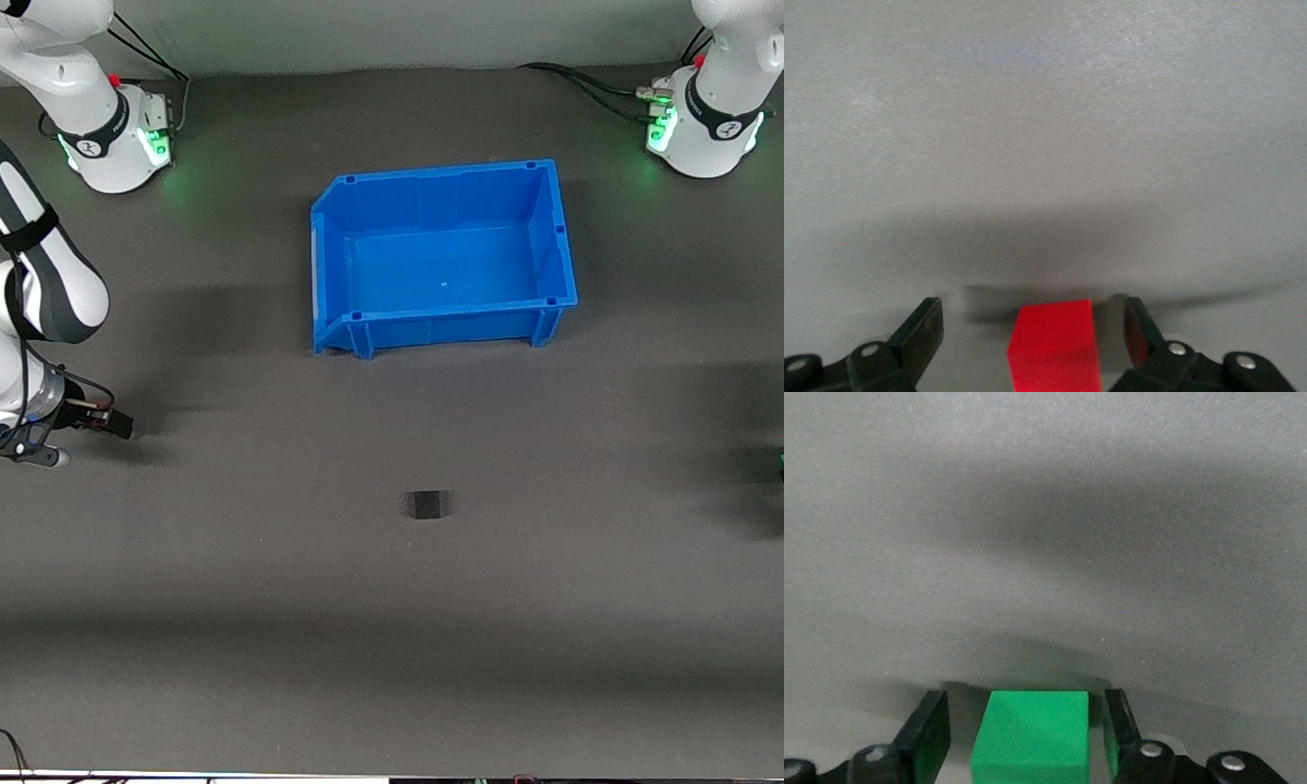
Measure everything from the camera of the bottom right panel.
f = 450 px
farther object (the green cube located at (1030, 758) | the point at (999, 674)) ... The point at (999, 674)
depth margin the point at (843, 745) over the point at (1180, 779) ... 6.3 cm
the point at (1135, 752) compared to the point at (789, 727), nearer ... The point at (1135, 752)
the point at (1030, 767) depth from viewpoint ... 12.9 cm
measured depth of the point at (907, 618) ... 15.1 cm
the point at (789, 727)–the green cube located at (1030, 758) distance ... 10.3 cm
